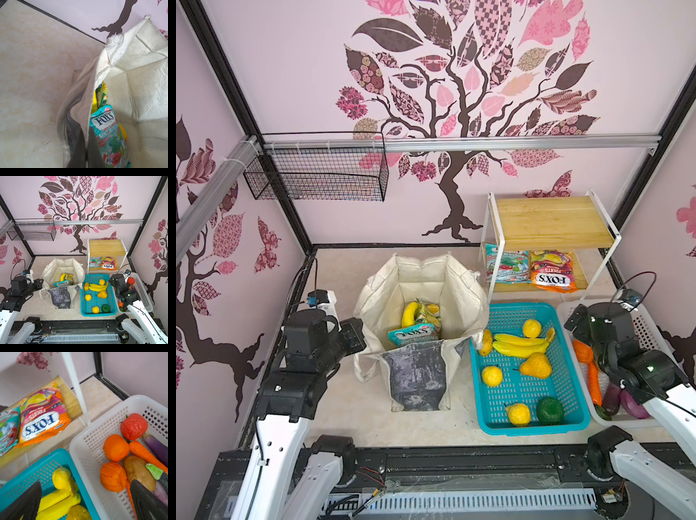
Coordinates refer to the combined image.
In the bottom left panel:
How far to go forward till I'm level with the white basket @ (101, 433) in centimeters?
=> 20.3
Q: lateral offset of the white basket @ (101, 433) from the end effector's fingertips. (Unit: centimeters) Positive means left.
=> -5.2
